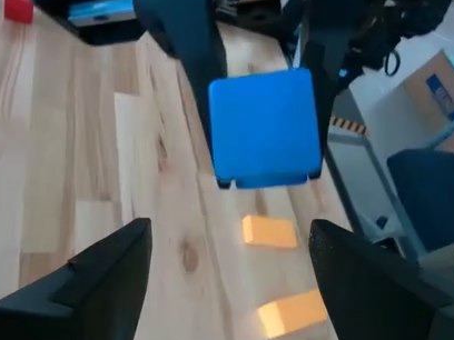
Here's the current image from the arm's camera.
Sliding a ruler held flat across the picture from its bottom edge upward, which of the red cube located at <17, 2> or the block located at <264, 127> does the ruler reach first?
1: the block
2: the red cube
1
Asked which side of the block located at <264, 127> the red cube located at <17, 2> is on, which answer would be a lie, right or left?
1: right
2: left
1
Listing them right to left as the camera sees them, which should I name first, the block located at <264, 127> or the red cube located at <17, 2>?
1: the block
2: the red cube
1
